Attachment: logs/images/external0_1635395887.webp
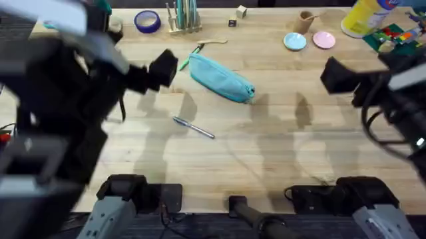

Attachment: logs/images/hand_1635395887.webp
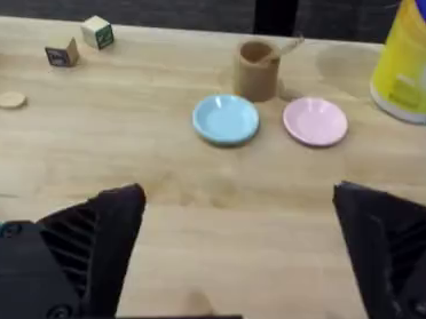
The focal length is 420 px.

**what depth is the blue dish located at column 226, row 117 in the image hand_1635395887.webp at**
Close to 508 millimetres.

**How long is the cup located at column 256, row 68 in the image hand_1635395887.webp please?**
Roughly 76 millimetres.

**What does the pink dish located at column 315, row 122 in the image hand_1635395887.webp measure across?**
About 79 millimetres, judging by the image.

